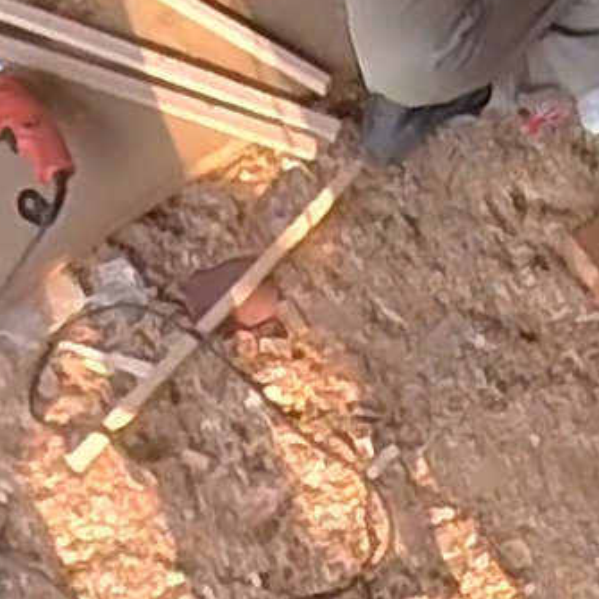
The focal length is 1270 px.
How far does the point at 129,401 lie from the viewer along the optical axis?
148.7 cm

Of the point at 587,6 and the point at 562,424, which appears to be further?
the point at 587,6

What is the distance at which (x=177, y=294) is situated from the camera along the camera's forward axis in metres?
1.554

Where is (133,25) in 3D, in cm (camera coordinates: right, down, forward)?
(-22.0, -36.2, 166.0)

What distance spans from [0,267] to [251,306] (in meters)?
0.305

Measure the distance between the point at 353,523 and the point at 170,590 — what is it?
212 mm

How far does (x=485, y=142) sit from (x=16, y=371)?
65.7 centimetres

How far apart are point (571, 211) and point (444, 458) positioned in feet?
1.232

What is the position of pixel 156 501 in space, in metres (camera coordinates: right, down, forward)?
(-0.161, 0.226, 1.442)

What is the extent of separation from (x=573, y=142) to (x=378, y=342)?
0.375 m

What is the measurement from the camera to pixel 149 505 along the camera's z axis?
4.727 feet

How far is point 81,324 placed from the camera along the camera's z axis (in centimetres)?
152.7

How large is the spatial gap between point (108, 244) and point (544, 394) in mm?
554

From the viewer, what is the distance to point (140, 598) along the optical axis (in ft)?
4.591

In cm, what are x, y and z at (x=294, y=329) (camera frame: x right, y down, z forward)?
(-0.6, 3.6, 153.1)

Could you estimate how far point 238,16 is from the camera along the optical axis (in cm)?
164.9

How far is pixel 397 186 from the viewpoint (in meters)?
1.615

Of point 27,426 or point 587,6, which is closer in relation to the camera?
point 27,426

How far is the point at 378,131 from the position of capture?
64.66 inches

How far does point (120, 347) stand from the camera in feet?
4.964
